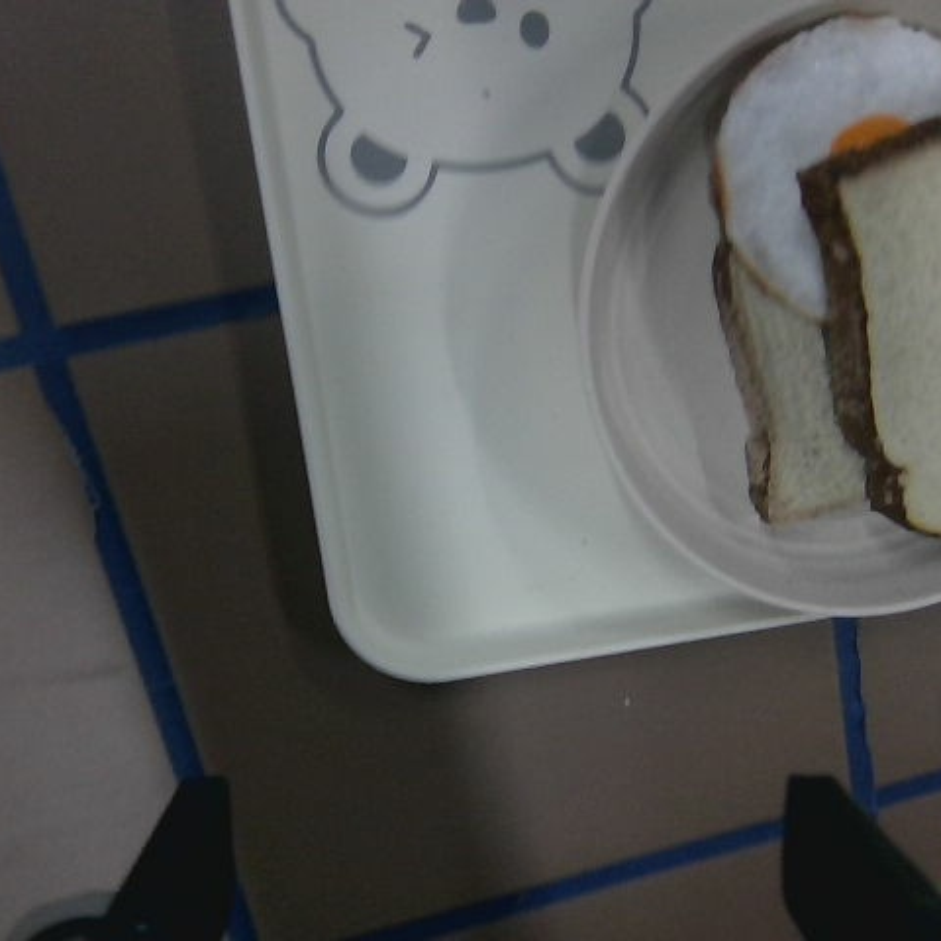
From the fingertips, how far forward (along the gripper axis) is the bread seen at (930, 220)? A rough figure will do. 11cm
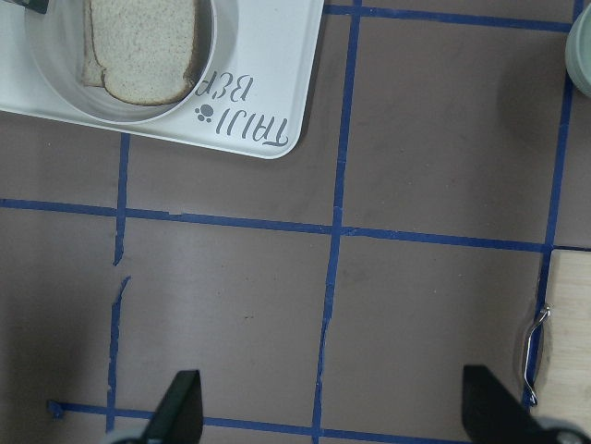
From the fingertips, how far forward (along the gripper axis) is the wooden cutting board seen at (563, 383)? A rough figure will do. 30cm
